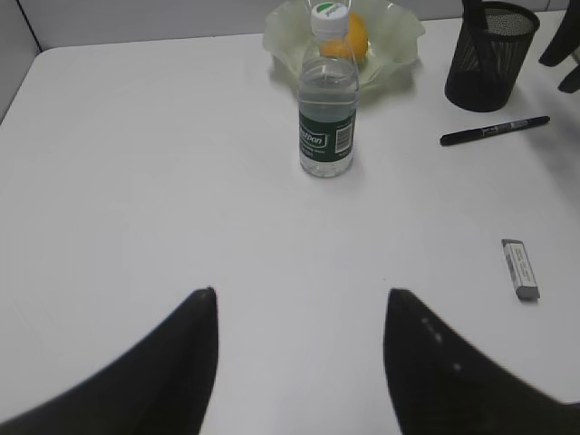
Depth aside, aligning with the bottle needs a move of 30 mm right and 39 mm up.
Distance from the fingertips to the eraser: 342 mm.
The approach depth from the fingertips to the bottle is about 313 mm.
